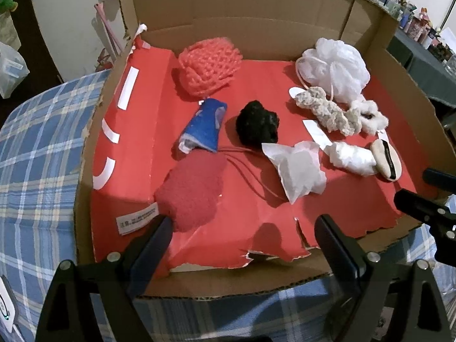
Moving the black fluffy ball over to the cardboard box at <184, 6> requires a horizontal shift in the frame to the left.
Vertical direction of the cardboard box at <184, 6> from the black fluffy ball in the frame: up
